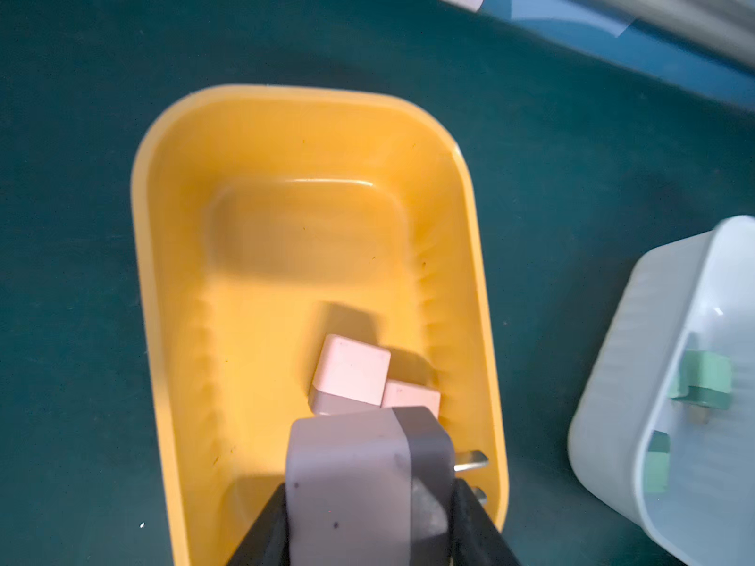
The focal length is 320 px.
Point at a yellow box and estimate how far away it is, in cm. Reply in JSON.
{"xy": [305, 217], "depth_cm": 20.8}
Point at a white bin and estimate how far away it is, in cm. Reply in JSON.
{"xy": [720, 293], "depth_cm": 30.5}
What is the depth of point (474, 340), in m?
0.177
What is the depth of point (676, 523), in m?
0.264
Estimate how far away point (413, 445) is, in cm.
7.9
